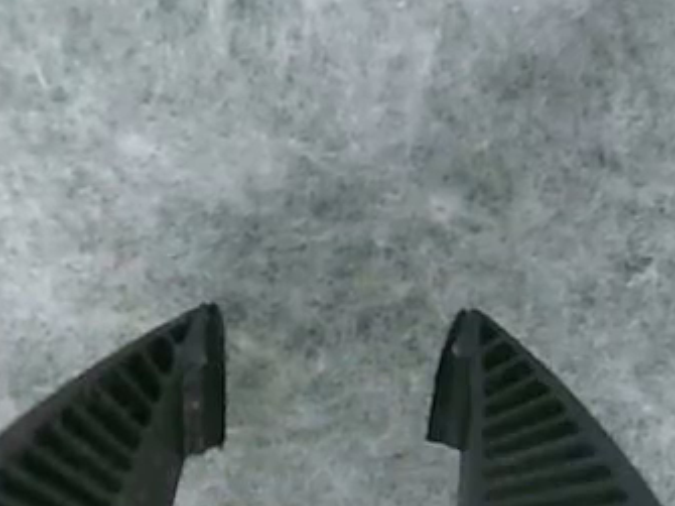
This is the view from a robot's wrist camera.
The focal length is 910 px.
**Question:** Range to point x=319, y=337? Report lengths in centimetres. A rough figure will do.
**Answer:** About 15 centimetres from the camera.

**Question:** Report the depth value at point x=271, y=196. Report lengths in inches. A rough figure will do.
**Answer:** I'd say 6 inches.

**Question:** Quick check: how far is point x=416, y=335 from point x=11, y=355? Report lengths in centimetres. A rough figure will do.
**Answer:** Just about 6 centimetres.

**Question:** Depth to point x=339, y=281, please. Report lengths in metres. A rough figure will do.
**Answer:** That's 0.15 metres.

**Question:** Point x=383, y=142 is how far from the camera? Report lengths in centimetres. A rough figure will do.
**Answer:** Somewhere near 14 centimetres.

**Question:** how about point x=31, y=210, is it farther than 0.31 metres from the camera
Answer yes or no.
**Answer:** no

